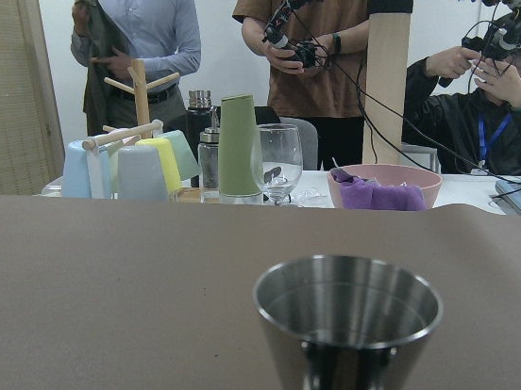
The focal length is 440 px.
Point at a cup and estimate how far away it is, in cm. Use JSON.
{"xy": [347, 320], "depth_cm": 13.2}
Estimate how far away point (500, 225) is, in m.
0.50
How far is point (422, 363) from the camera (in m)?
0.27
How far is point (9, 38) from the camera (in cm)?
155.2
